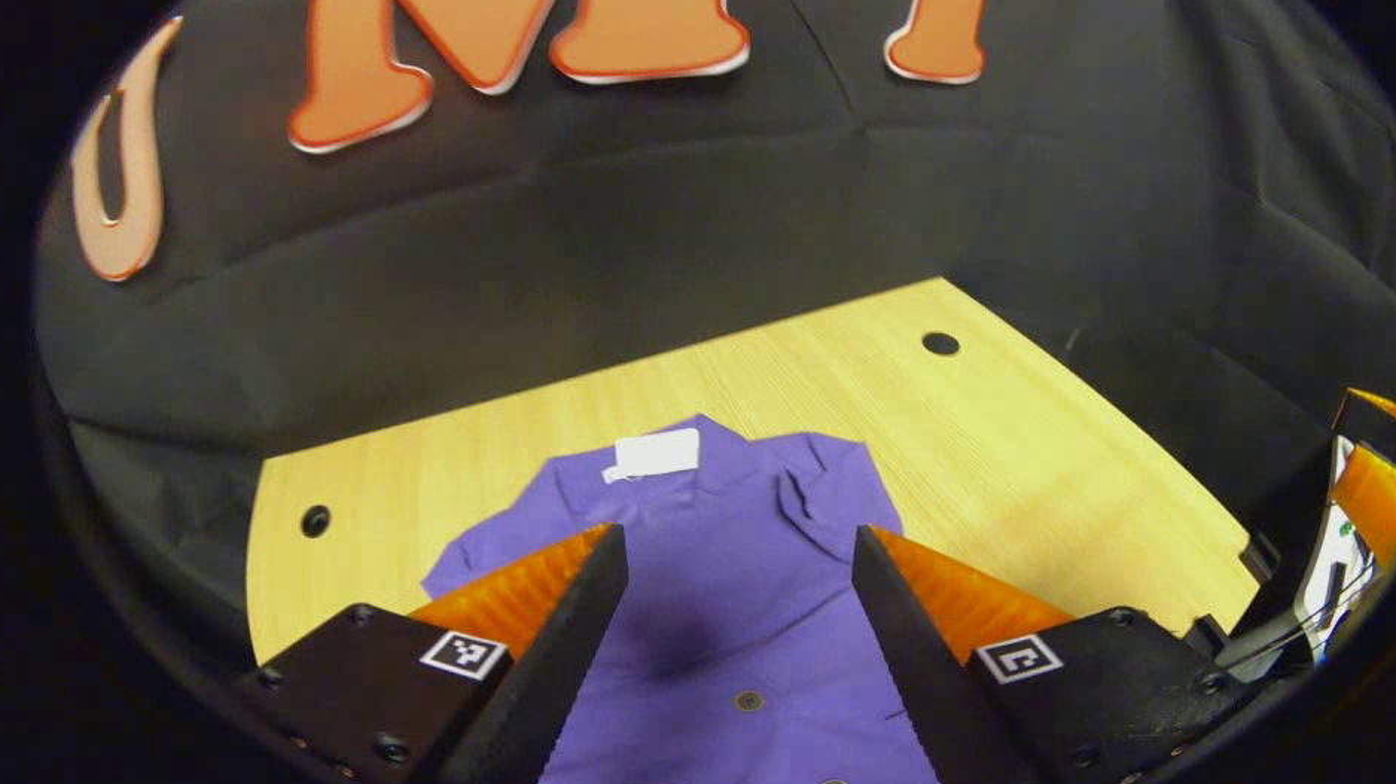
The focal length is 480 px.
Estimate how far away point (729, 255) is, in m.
0.511
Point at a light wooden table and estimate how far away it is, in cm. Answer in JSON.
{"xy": [1070, 460], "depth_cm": 46.4}
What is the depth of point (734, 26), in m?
0.302
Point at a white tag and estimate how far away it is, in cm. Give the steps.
Location: (657, 454)
Edges: (615, 460), (699, 447)
Size in the image = √((699 - 615)² + (460 - 447)²) = 85 px
Actual size ≈ 9.4 cm
Depth = focal length · actual size / size in the image = 480 · 9.4 / 85 = 53.1 cm
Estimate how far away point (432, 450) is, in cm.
49.8
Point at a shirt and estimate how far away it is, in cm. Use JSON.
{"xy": [743, 609], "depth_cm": 34.9}
